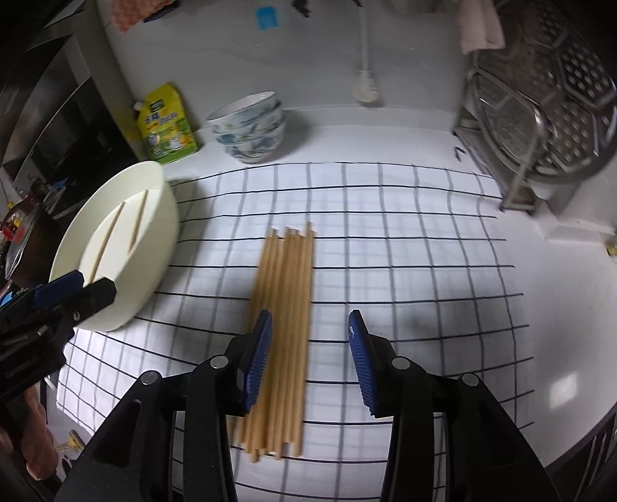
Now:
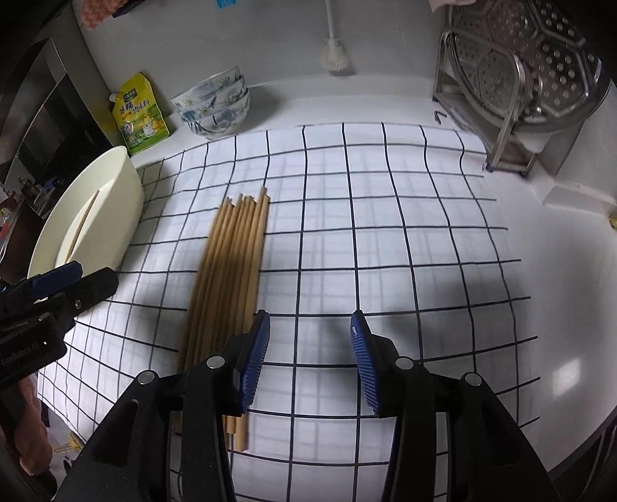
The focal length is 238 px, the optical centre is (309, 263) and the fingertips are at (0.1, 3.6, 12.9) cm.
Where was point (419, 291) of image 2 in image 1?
[443, 322]
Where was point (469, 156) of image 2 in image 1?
[486, 200]
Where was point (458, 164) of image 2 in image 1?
[476, 206]
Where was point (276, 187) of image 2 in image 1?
[319, 222]
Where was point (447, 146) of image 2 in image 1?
[468, 191]
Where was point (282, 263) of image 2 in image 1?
[330, 296]
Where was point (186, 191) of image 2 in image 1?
[227, 216]
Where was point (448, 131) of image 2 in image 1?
[469, 174]
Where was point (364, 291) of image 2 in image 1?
[400, 322]
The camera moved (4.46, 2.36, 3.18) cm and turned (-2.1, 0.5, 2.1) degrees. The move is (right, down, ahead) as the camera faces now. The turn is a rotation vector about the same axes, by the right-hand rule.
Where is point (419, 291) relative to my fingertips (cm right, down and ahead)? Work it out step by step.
Same point in image 1: (443, 322)
Lens distortion: too large to triangulate
Depth ~ 17.6 cm
Right of the camera ~ 8.9 cm
Down from the camera ~ 2.3 cm
Offset = (right, down, depth) - fingertips = (8.9, 2.3, 17.6) - (0.1, 3.6, 12.9) = (8.8, -1.3, 4.7) cm
Between the fingers? no
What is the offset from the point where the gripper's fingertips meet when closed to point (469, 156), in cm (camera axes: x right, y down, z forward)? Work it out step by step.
Same point in image 1: (486, 200)
Lens distortion: too large to triangulate
Depth ~ 21.4 cm
Right of the camera ~ 19.1 cm
Down from the camera ~ -12.7 cm
Offset = (right, down, depth) - fingertips = (19.1, -12.7, 21.4) - (0.1, 3.6, 12.9) = (19.0, -16.3, 8.5) cm
Between the fingers? no
